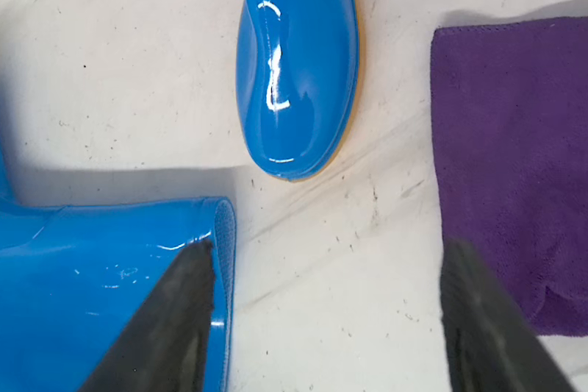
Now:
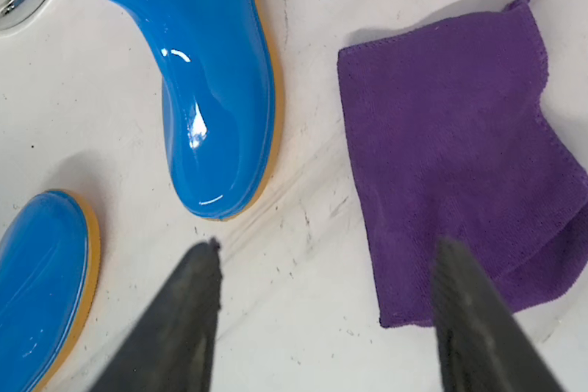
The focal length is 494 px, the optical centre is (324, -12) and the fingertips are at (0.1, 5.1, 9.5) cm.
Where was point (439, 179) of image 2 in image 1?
[543, 186]
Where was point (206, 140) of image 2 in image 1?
[288, 97]
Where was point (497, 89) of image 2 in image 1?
out of view
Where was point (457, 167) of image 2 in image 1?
[566, 177]
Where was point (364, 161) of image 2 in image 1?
[450, 149]
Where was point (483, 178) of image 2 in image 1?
out of view
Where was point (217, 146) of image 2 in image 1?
[297, 106]
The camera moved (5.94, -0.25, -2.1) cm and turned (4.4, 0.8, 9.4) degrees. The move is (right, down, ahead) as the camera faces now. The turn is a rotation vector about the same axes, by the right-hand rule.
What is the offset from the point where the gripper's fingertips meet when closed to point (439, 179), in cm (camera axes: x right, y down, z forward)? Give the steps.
Match in image 1: (543, 186)
Lens distortion: small
Corrected for the turn = (543, 186) rotated by (-4.4, -0.8, -9.4) degrees = (575, 190)
Shift in x = 575 - 439 = 136 px
Pixels from centre = 575 - 324 = 251 px
Depth = (focal length * move right - pixels from centre * move ahead) / shift = (494 * 5.94 - 251 * (-2.1)) / 136 = (2934.36 - (-527.1)) / 136 = 3461.46 / 136 = 25.5 cm
Right of the camera: about 5.9 cm
Down from the camera: about 9.2 cm
From the fingertips = (right, down, depth) - fingertips = (5.9, 9.2, 25.5) - (0.1, 5.1, 9.5) = (5.8, 4.1, 16.0) cm
Between the fingers? no
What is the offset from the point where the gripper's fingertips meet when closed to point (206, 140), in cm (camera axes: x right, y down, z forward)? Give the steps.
Match in image 1: (288, 97)
Lens distortion: small
Corrected for the turn = (288, 97) rotated by (-4.4, -0.8, -9.4) degrees = (302, 143)
Shift in x = 302 - 206 = 96 px
Pixels from centre = 302 - 324 = -22 px
Depth = (focal length * move right - pixels from centre * move ahead) / shift = (494 * 5.94 - (-22) * (-2.1)) / 96 = (2934.36 - 46.2) / 96 = 2888.16 / 96 = 30.1 cm
Right of the camera: about -7.2 cm
Down from the camera: about 8.6 cm
From the fingertips = (right, down, depth) - fingertips = (-7.2, 8.6, 30.1) - (0.1, 5.1, 9.5) = (-7.3, 3.5, 20.6) cm
Between the fingers? no
